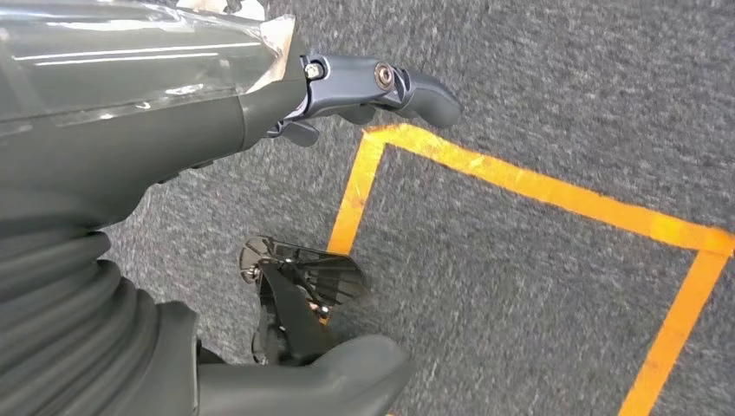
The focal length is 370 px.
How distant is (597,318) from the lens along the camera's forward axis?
0.540m

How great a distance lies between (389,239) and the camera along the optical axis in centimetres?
56.8

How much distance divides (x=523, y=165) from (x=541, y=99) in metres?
0.092

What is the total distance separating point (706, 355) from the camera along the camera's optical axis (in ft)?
1.681

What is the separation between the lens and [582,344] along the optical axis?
55.1cm

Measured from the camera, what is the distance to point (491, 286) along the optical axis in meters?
0.555

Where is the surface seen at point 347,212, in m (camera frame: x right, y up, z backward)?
(-0.031, -0.002, -0.568)

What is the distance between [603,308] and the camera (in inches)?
21.08

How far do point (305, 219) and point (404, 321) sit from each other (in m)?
0.221

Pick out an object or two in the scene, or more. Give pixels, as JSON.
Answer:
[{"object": "grey ribbed cover", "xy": [65, 312]}]

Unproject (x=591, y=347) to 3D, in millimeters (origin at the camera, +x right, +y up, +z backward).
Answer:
(331, -201, -548)

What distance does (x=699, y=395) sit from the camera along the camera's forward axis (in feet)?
1.718

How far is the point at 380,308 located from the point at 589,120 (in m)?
0.400

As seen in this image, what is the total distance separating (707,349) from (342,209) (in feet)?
1.792

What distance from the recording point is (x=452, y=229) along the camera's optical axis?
0.550 meters
